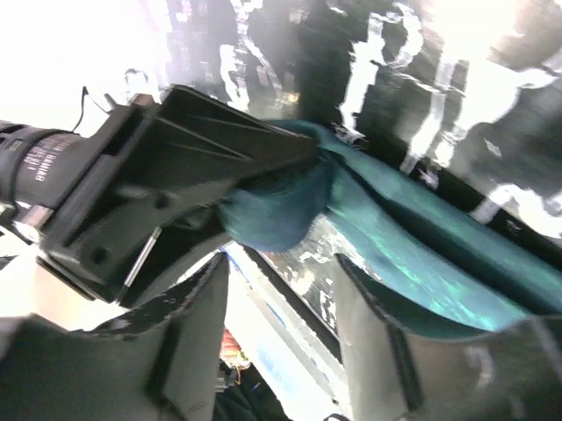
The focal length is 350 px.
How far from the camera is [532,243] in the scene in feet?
0.381

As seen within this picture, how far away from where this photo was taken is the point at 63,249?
122 millimetres

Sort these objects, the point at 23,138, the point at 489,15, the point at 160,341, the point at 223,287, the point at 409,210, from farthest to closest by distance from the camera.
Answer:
the point at 23,138, the point at 409,210, the point at 223,287, the point at 489,15, the point at 160,341

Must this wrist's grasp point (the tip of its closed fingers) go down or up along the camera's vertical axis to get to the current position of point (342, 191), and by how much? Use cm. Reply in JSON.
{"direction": "up", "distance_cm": 3.1}

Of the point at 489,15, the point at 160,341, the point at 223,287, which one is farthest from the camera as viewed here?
the point at 223,287

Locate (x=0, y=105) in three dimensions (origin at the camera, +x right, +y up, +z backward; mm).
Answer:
(-559, 214, -670)

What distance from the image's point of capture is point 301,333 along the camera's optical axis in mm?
385

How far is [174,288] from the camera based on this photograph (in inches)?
4.04

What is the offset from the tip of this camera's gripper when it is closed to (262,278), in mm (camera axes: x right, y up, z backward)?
(-23, -54, -246)

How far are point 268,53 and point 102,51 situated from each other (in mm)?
395

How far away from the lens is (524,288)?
122 millimetres

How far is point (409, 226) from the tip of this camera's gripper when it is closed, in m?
0.059

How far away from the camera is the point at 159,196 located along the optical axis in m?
0.145

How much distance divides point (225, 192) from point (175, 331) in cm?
9.5

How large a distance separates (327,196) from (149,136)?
92 mm

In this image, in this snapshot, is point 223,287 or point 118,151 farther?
point 118,151

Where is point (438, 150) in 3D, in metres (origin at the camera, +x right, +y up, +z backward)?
(0.057, 0.024, -0.127)

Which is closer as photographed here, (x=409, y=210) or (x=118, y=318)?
(x=118, y=318)

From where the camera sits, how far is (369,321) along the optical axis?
84 millimetres

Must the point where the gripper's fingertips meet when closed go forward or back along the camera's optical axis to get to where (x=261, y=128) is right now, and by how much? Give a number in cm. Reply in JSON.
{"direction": "forward", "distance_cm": 2.1}

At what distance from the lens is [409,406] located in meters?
0.064

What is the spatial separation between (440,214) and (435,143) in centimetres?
2.8

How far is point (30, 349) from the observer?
0.036m

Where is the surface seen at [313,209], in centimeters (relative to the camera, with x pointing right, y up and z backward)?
(1.5, 0.3, -17.6)

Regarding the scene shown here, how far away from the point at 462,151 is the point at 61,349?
0.410 feet

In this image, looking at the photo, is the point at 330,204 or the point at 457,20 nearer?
the point at 457,20

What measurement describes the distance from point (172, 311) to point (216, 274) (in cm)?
3.4
